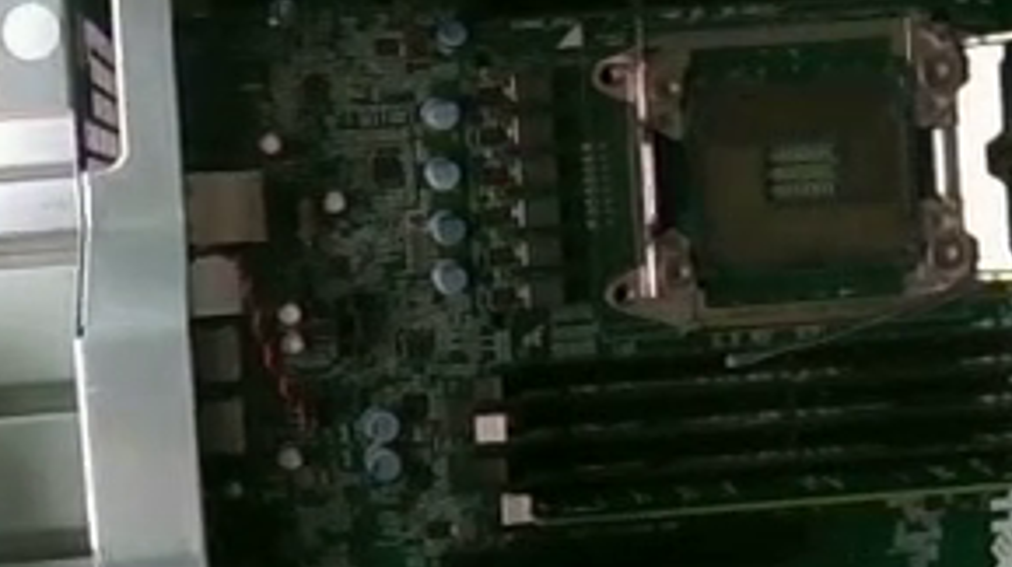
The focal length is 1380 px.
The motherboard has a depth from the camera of 0.352 m.
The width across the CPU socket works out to 0.082 m.
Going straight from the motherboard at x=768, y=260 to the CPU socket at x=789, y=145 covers 0.030 m.
